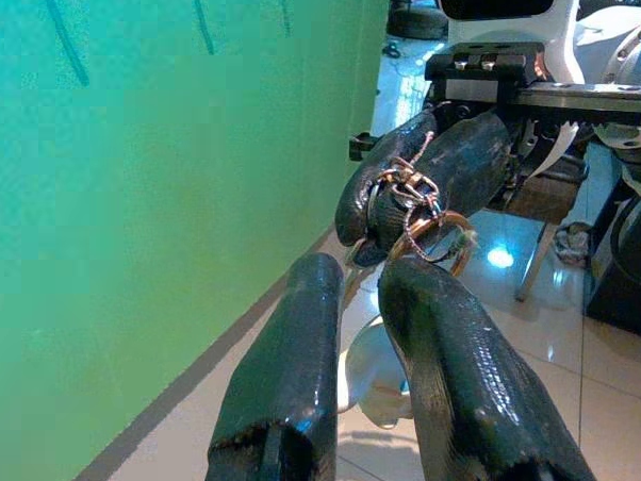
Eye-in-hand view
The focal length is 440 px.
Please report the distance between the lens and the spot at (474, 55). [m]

Approximately 0.148 m.

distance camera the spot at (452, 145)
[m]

Approximately 0.120 m.

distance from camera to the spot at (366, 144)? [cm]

Approximately 17.9 cm.

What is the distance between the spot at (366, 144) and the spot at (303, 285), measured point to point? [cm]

Approximately 11.2 cm.

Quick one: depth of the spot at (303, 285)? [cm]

Approximately 8.0 cm.

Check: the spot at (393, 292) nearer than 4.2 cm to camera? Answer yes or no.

No.

